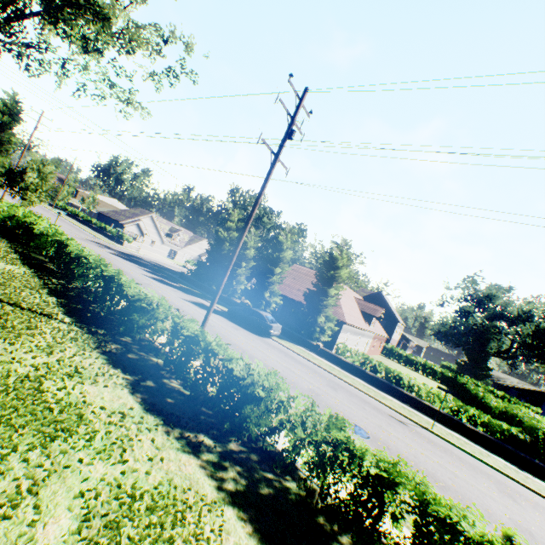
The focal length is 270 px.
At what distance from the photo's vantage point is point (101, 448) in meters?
5.17

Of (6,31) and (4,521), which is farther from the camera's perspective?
(6,31)

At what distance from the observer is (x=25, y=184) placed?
22922mm

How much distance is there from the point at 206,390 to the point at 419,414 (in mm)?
16128

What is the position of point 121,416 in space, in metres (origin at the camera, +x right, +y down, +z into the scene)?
(-3.42, 3.27, 6.16)

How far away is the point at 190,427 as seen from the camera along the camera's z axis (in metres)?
6.84

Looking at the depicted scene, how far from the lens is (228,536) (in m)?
4.52

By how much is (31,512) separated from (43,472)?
2.22ft

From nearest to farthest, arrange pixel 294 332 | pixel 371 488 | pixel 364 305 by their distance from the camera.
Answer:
pixel 371 488 < pixel 294 332 < pixel 364 305

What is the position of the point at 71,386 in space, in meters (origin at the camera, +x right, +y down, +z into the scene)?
(-4.79, 2.72, 6.51)

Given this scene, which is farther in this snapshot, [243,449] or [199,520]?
[243,449]

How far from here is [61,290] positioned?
41.1 ft

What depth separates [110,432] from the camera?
5590 millimetres

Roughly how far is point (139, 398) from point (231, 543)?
4.08 m

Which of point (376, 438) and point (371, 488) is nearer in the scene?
point (371, 488)

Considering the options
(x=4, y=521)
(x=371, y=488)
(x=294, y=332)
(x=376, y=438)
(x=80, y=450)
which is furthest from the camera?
(x=294, y=332)

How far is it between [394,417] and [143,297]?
1441 cm

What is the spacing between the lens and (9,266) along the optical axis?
1273 cm

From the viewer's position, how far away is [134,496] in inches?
176

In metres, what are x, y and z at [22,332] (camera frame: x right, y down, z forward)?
(-7.00, 1.68, 7.63)

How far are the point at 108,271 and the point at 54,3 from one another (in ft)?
49.9

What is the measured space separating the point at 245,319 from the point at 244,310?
821 millimetres

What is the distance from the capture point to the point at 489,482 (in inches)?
457
